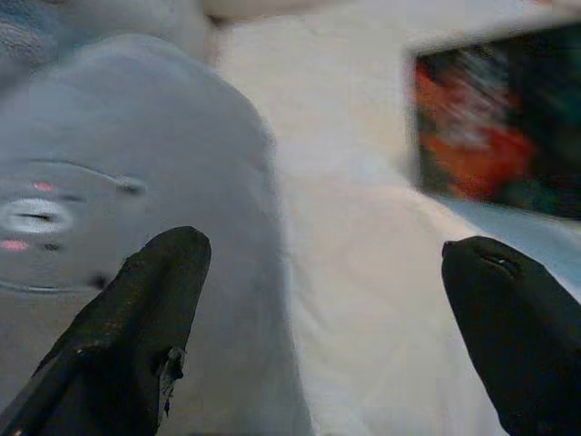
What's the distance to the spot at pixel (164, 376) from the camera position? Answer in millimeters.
about 73 millimeters

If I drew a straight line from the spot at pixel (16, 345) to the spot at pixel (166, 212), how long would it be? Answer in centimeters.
about 9.1 centimeters

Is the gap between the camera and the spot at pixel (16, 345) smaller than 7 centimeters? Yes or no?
no

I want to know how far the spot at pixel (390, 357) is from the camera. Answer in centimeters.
about 28.3 centimeters

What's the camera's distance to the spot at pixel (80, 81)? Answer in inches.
about 9.8 inches

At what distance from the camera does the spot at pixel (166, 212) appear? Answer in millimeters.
about 209 millimeters

